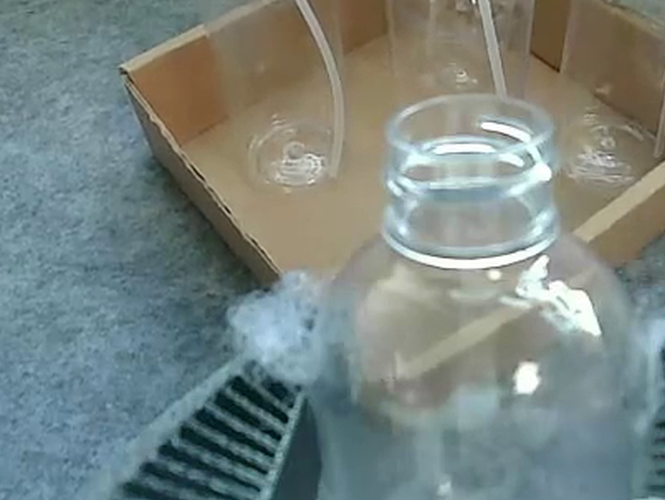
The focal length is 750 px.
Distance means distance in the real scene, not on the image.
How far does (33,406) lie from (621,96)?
8.12 inches

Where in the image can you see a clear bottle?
(468, 257)

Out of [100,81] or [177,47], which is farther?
[100,81]

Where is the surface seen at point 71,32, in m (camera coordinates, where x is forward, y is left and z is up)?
(0.352, 0.121, 0.102)

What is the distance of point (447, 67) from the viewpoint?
8.40 inches

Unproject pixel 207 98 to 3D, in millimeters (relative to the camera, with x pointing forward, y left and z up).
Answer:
(287, 48, 58)

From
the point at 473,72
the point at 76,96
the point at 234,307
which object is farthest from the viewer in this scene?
the point at 76,96

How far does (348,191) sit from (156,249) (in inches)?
2.79

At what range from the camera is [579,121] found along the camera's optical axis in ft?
0.825

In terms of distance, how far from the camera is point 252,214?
0.271 m

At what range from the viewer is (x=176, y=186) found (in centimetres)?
28.6

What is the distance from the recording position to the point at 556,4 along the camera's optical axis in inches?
10.99

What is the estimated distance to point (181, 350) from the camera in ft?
0.792

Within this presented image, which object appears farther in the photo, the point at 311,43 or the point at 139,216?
the point at 139,216

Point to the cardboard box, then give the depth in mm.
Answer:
(186, 125), 290 mm

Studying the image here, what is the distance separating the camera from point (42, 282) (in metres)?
0.265

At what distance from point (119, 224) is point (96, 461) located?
89 millimetres

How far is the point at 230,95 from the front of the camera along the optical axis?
0.257 metres

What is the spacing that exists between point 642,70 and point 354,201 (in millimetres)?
106
